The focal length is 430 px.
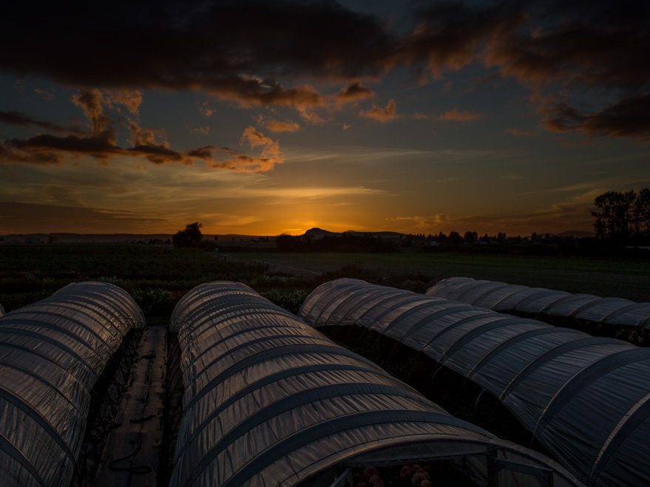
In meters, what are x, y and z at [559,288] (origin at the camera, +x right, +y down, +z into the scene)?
(20.21, 3.91, 37.46)

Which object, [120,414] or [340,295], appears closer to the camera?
[120,414]

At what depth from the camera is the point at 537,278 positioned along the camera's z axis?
44.6 metres

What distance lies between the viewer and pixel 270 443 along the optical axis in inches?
202

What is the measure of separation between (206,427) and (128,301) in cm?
1464

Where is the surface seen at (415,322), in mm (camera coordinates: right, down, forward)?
(2883, 2518, 13746)

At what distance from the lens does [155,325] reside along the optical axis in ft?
69.4

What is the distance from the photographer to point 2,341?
8.60 meters

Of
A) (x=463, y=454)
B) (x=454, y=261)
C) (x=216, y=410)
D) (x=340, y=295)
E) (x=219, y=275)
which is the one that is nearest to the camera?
(x=463, y=454)

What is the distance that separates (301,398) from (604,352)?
6.79 meters

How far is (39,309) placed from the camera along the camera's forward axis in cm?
1225

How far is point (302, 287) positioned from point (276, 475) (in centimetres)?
2696

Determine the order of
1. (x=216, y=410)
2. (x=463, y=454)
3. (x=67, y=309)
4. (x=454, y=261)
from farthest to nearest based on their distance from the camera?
(x=454, y=261), (x=67, y=309), (x=216, y=410), (x=463, y=454)

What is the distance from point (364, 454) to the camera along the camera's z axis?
4.64m

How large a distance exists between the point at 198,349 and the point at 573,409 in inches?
311

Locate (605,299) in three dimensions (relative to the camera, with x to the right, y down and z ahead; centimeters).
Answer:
(1229, 248, 1907)

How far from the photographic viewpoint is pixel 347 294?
1970 centimetres

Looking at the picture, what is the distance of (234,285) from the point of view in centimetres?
2041

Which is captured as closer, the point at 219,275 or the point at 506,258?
the point at 219,275

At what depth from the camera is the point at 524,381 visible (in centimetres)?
908

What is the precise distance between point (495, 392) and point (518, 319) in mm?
3312

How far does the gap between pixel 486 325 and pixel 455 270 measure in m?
45.3
